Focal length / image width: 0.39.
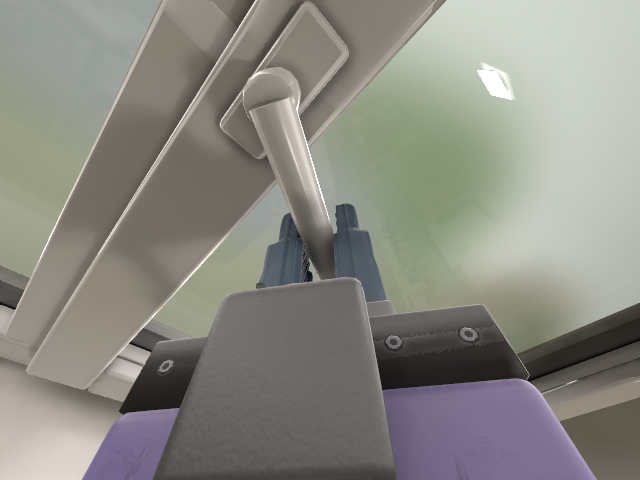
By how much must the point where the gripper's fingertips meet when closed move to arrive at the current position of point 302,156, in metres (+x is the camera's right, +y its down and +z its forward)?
(-0.008, -0.026, -0.052)

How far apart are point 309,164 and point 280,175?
0.01m

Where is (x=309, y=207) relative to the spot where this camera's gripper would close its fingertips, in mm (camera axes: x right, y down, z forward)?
(-6, -7, -42)

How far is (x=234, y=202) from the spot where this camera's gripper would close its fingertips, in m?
0.06

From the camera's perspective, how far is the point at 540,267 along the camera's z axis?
33.2 cm

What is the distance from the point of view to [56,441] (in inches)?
11.68

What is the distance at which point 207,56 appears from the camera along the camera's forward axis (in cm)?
14.4

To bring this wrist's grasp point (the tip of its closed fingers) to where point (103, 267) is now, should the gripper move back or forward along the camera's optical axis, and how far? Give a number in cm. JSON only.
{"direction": "forward", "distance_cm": 4.2}

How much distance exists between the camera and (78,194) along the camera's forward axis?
0.620 ft

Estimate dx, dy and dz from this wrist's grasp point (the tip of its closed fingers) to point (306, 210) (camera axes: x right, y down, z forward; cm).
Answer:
(-0.7, -0.6, -4.2)

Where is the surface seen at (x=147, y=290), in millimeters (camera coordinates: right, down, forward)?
(-141, 41, 215)

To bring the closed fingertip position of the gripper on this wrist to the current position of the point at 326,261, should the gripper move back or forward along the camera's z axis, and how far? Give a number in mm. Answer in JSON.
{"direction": "back", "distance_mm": 22}

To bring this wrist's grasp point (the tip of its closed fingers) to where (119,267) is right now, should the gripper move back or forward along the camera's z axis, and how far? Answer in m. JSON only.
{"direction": "forward", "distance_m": 0.042}

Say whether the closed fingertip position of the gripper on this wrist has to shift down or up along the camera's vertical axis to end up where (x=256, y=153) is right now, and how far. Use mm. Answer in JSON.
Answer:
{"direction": "up", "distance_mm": 40}

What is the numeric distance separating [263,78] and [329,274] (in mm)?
93

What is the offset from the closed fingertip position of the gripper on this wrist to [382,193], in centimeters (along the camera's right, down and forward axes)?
(6.3, -4.0, 11.1)

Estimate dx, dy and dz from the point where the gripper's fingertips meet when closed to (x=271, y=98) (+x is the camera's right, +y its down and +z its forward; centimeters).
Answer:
(-1.9, -4.5, -6.1)

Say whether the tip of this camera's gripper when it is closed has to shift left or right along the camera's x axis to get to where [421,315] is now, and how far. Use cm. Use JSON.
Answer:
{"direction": "right", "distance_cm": 2.6}

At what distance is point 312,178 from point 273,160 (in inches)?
0.70

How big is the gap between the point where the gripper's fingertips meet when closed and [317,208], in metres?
0.04
